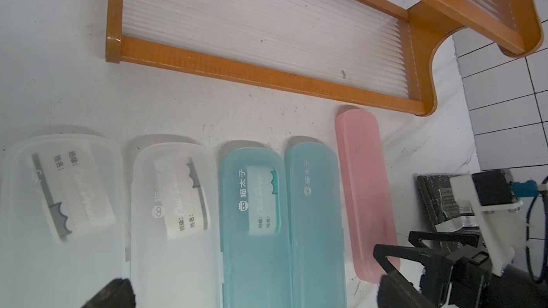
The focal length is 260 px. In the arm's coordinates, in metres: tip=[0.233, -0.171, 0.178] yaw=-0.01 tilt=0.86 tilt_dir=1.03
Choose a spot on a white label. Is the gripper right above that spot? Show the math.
White label: pixel (78, 208)
Going straight down, the gripper lands at: (151, 240)
Error right in the image ≈ -0.057 m
Error up in the image ≈ 0.025 m
Image right, in the arm's axes = (cos(yaw), sin(yaw)) = (cos(-0.01), sin(-0.01)) = (1.000, -0.010)
Image up, in the arm's axes = (-sin(yaw), cos(yaw)) = (0.010, 1.000)
Move = error right · image right + error up · image up = -0.057 · (1.000, -0.010) + 0.025 · (0.010, 1.000) = (-0.057, 0.026) m
Target = tip + move = (0.233, -0.171) + (-0.057, 0.026) = (0.176, -0.145) m
Distance to move = √((-0.057)² + 0.026²) = 0.063 m
Lined up (within 0.02 m)? 0.063 ≥ 0.02, so no
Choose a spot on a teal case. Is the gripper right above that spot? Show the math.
Teal case: pixel (254, 223)
Going straight down, the gripper lands at: (151, 240)
Error right in the image ≈ 0.105 m
Error up in the image ≈ 0.012 m
Image right, in the arm's axes = (cos(yaw), sin(yaw)) = (cos(-0.01), sin(-0.01)) = (1.000, -0.010)
Image up, in the arm's axes = (-sin(yaw), cos(yaw)) = (0.010, 1.000)
Move = error right · image right + error up · image up = 0.105 · (1.000, -0.010) + 0.012 · (0.010, 1.000) = (0.105, 0.011) m
Target = tip + move = (0.233, -0.171) + (0.105, 0.011) = (0.338, -0.160) m
Distance to move = √(0.105² + 0.011²) = 0.106 m
Lined up (within 0.02 m)? 0.106 ≥ 0.02, so no
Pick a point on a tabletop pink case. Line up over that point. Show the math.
Tabletop pink case: pixel (358, 133)
Going straight down, the gripper lands at: (151, 240)
Error right in the image ≈ 0.270 m
Error up in the image ≈ 0.123 m
Image right, in the arm's axes = (cos(yaw), sin(yaw)) = (cos(-0.01), sin(-0.01)) = (1.000, -0.010)
Image up, in the arm's axes = (-sin(yaw), cos(yaw)) = (0.010, 1.000)
Move = error right · image right + error up · image up = 0.270 · (1.000, -0.010) + 0.123 · (0.010, 1.000) = (0.271, 0.120) m
Target = tip + move = (0.233, -0.171) + (0.271, 0.120) = (0.504, -0.051) m
Distance to move = √(0.271² + 0.120²) = 0.296 m
Lined up before moving (within 0.02 m)? 0.296 ≥ 0.02, so no
